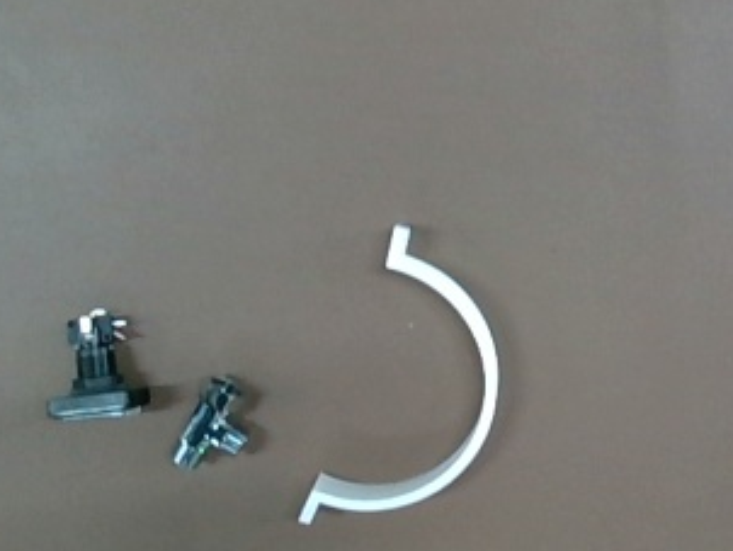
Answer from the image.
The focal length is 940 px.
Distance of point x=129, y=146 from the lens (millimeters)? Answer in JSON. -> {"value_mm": 598}
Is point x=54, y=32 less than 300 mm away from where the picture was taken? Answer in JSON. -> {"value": false}
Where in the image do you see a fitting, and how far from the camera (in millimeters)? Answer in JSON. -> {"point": [212, 423], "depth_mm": 599}
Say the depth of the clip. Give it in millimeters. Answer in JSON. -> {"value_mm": 604}
